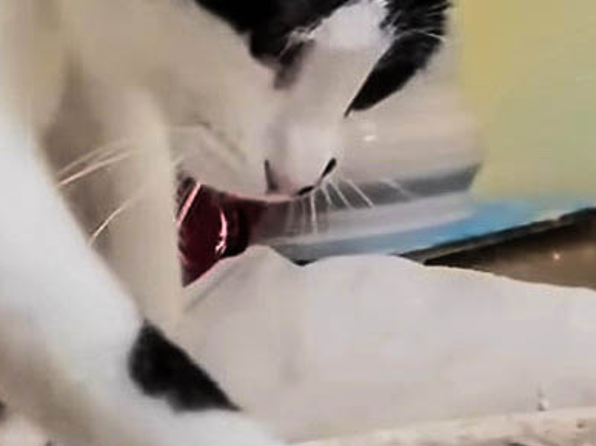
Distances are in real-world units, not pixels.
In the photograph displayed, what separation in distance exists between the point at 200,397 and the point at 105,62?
7.3 inches

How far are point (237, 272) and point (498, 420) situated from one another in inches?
16.6

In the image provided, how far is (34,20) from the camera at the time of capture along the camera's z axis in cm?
60

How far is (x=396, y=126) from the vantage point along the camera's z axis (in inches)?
54.6

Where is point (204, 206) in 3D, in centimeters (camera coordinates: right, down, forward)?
(-7, -1, 128)

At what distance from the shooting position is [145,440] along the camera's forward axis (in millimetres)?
478

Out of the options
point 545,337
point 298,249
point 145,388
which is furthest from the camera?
point 298,249

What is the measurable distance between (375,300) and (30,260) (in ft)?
2.01

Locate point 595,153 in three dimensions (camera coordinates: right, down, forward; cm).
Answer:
(29, -7, 152)

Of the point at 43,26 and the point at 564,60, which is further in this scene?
the point at 564,60

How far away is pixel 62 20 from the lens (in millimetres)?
604

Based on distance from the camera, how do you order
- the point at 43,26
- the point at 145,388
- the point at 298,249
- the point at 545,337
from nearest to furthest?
the point at 145,388 < the point at 43,26 < the point at 545,337 < the point at 298,249

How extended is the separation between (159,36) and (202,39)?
0.06ft

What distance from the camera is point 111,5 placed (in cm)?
60

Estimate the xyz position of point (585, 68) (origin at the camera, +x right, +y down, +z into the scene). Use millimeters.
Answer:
(284, -154, 1523)

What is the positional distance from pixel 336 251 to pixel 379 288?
0.93 ft

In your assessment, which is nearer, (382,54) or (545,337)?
(382,54)

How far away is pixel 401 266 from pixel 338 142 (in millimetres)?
504

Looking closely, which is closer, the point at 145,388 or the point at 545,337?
the point at 145,388

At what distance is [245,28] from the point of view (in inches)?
23.4

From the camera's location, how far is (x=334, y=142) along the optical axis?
659 millimetres

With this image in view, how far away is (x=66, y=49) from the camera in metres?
0.62

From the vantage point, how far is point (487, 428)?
0.78 m
